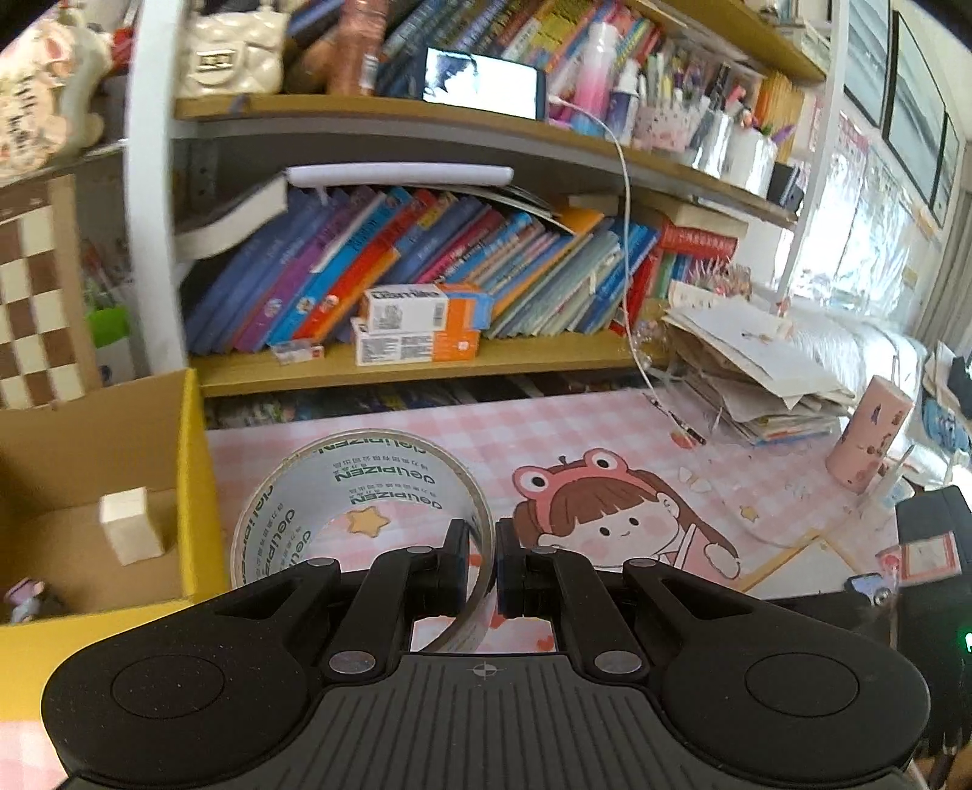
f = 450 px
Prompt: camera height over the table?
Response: approx. 288 mm

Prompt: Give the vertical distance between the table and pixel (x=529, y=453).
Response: approx. 0 mm

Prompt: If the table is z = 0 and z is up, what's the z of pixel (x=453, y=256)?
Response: approx. 155 mm

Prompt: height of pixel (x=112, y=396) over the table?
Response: approx. 111 mm

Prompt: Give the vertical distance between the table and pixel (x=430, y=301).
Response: approx. 116 mm

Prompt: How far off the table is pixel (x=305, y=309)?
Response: approx. 92 mm

